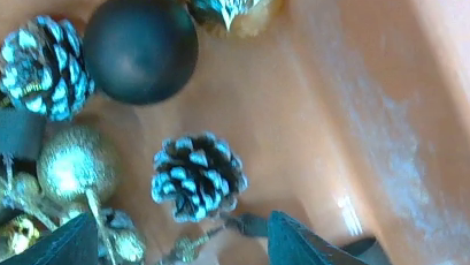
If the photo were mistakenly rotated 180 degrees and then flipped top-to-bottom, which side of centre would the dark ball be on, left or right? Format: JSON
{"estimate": "right"}

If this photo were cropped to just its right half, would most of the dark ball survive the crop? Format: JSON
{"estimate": "no"}

